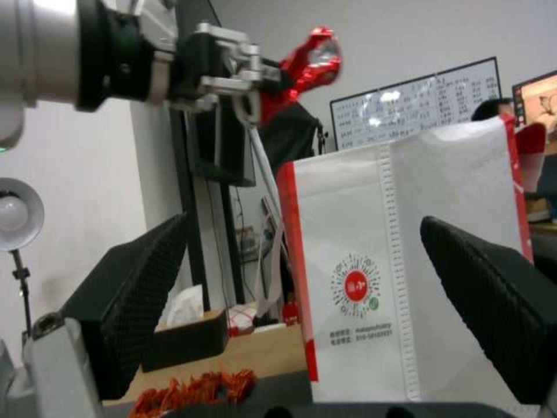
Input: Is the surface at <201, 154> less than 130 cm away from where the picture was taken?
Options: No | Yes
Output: Yes
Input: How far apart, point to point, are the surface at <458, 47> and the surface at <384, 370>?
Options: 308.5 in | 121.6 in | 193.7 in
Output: 121.6 in
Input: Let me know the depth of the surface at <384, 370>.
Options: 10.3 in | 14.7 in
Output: 10.3 in
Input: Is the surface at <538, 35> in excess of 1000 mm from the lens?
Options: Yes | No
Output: Yes
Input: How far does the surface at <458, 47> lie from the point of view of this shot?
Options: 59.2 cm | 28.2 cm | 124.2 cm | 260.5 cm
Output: 260.5 cm
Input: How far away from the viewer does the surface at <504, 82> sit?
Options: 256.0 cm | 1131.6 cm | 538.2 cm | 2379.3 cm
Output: 256.0 cm
